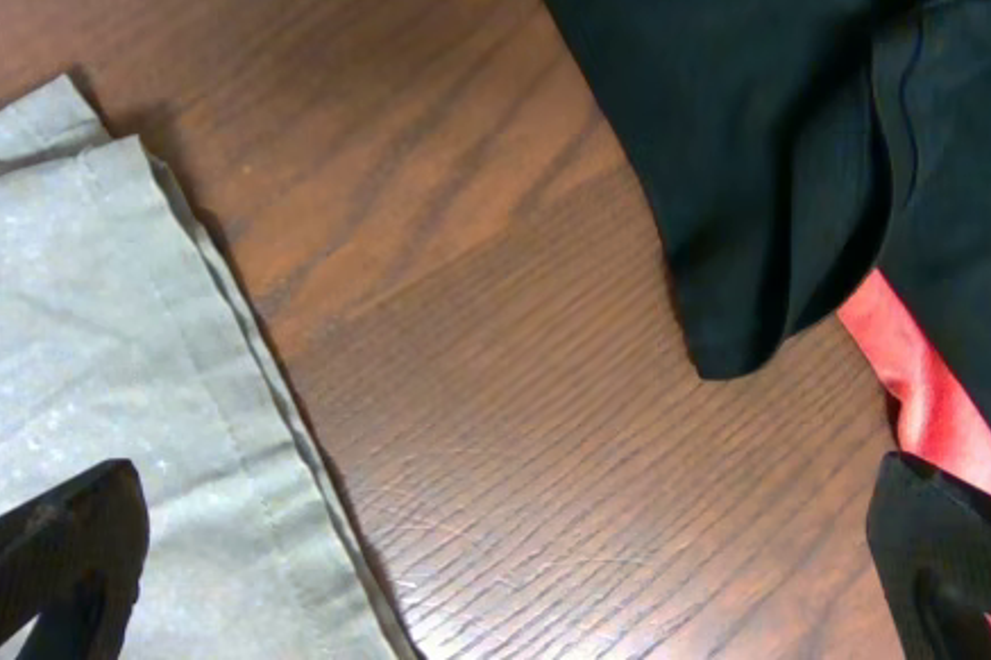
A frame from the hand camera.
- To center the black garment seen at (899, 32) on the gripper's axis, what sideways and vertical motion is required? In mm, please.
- Right 128 millimeters, up 37 millimeters.
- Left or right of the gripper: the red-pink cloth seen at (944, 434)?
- Right.
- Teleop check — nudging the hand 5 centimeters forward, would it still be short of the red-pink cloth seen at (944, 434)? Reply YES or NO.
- YES.
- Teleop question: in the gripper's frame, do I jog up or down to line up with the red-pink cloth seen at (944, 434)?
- Down.
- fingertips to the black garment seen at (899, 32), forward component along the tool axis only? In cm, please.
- 17.3 centimeters.
